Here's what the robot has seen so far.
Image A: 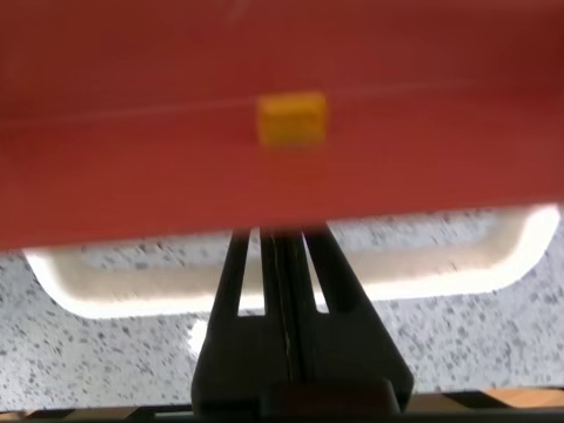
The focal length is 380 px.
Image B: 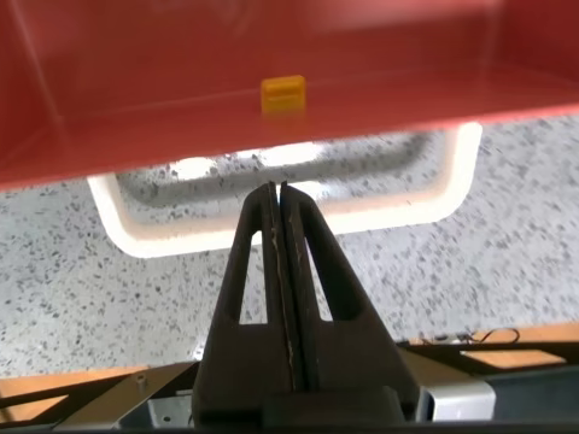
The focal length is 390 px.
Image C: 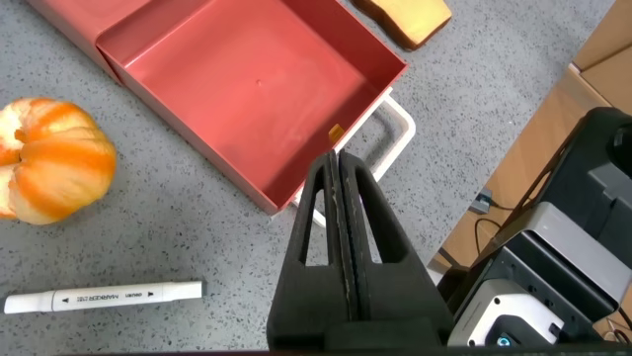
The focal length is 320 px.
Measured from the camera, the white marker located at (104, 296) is 25.2 centimetres away.
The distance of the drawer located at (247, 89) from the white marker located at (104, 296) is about 22.5 centimetres.
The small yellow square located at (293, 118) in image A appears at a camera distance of 8.2 centimetres.
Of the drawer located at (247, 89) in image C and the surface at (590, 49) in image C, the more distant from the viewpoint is the surface at (590, 49) in image C.
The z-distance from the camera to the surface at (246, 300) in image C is 28.8 centimetres.
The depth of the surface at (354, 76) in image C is 36.5 centimetres.
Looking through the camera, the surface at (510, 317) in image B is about 25.9 centimetres away.
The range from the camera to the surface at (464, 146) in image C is 37.9 centimetres.
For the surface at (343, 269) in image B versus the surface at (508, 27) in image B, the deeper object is the surface at (508, 27) in image B.
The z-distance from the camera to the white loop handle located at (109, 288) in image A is 11.5 centimetres.
